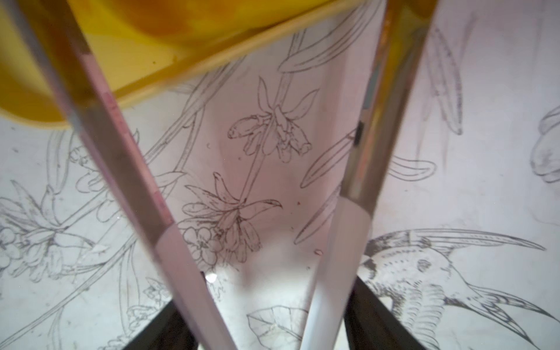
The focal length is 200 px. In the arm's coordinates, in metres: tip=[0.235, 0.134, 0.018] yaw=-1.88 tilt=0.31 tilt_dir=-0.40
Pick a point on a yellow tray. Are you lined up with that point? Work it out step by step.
Yellow tray: pixel (142, 68)
Spot straight below the gripper: (275, 266)
Gap right in the image ≈ -0.058 m
Gap up in the image ≈ 0.093 m
Image right, in the arm's axes = (cos(yaw), sin(yaw)) = (cos(-1.88), sin(-1.88)) = (-0.304, -0.953)
Image up, in the arm's axes = (-sin(yaw), cos(yaw)) = (0.953, -0.304)
Move = gap right × image right + gap up × image up = -0.058 × (-0.304, -0.953) + 0.093 × (0.953, -0.304) = (0.106, 0.027) m
Target = tip + move = (0.235, 0.134) + (0.106, 0.027) = (0.341, 0.161) m
Distance to move = √(0.106² + 0.027²) = 0.109 m
Lined up (within 0.02 m)? 0.109 ≥ 0.02, so no
